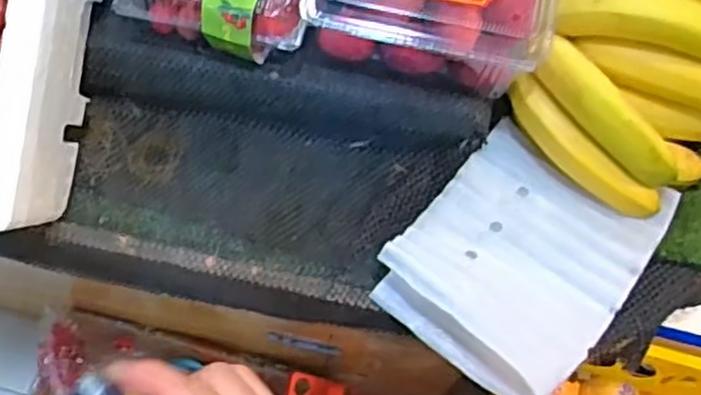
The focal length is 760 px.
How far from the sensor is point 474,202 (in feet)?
2.051

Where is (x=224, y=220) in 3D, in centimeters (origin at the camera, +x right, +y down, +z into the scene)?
(-10.7, 2.0, 63.3)

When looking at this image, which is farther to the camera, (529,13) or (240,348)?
(240,348)

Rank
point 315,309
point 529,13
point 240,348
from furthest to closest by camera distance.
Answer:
1. point 240,348
2. point 315,309
3. point 529,13

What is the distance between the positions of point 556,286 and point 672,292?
92 millimetres

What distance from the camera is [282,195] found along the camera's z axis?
0.644 m

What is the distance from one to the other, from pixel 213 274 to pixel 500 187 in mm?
244

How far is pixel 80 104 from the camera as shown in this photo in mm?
612

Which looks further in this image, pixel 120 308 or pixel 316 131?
pixel 120 308

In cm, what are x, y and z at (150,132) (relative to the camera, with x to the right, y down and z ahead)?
(-17.8, -5.7, 66.1)

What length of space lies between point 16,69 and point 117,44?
11.9 cm

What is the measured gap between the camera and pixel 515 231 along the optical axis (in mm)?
612

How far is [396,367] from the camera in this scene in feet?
4.409

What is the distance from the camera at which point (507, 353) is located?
1.774ft

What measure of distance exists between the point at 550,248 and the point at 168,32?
350 millimetres

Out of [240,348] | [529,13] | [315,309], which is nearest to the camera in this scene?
[529,13]

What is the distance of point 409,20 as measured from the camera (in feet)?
1.879

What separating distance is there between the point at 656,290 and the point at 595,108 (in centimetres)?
15.0

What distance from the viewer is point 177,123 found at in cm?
66.6

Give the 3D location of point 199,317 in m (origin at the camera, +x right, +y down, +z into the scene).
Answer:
(-0.256, 0.203, 1.247)

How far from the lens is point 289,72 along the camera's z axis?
614 mm

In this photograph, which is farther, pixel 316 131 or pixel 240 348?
pixel 240 348

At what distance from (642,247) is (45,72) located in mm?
472
